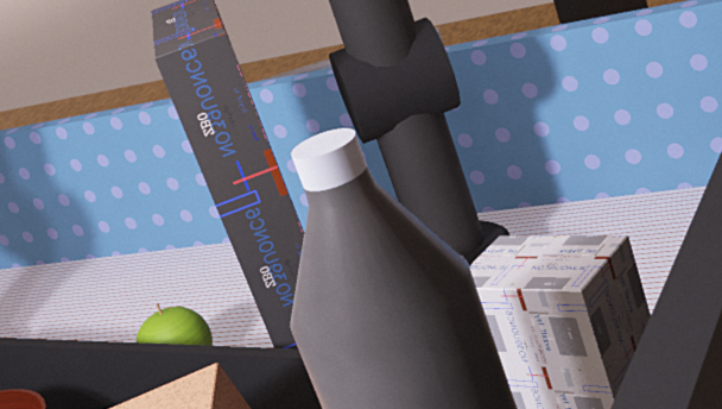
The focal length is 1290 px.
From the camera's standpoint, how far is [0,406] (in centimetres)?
108.0

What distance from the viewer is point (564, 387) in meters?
0.74

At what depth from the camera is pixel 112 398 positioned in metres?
1.09

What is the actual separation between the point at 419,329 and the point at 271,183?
41.9 centimetres

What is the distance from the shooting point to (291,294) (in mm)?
996

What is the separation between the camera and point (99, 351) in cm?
106.4

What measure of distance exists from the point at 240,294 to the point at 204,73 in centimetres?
37.9

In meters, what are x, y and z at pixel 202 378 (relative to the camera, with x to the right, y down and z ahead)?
(-0.103, 0.113, 0.846)

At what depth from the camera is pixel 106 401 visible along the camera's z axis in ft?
3.60

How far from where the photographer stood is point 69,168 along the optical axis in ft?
4.76

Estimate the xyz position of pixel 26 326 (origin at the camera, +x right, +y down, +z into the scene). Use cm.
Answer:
(-35.2, 12.8, 137.7)

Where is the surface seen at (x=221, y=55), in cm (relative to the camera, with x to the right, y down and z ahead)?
(-10.0, -10.6, 93.0)

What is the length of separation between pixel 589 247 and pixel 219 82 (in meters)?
0.32

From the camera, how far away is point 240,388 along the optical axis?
3.228 feet

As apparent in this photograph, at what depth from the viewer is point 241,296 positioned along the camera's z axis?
4.129 feet
